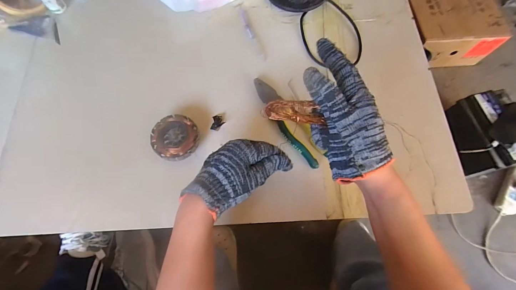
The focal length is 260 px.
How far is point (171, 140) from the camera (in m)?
0.423
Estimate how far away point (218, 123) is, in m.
0.473
